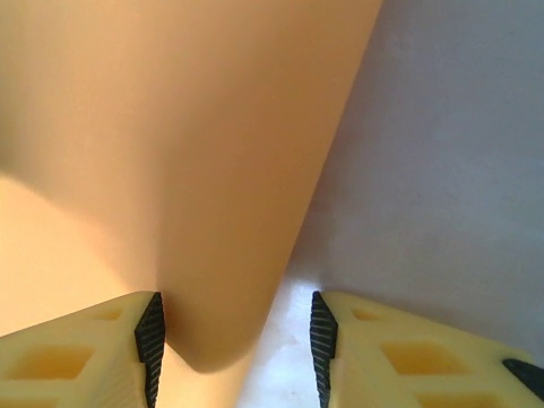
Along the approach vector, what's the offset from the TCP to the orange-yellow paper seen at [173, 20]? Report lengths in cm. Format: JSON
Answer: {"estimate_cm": 2.6}
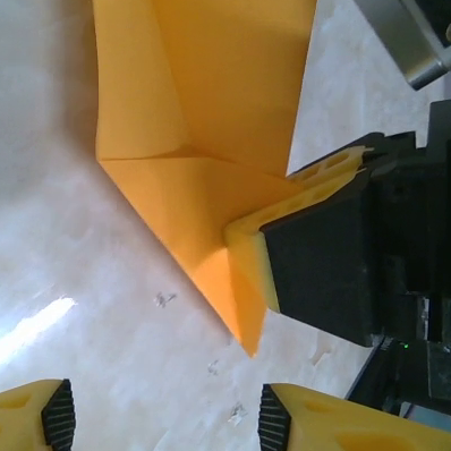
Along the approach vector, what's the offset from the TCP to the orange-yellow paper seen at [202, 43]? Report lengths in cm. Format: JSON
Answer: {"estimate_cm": 10.7}
